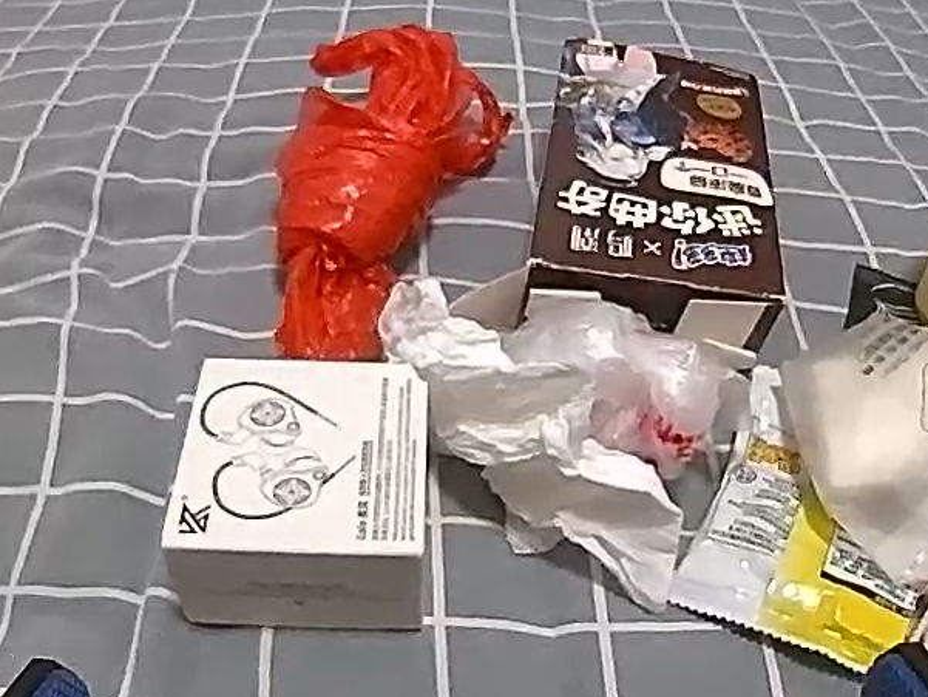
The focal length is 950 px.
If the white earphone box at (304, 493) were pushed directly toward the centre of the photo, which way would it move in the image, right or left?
Right.
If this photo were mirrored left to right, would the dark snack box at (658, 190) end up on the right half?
No.
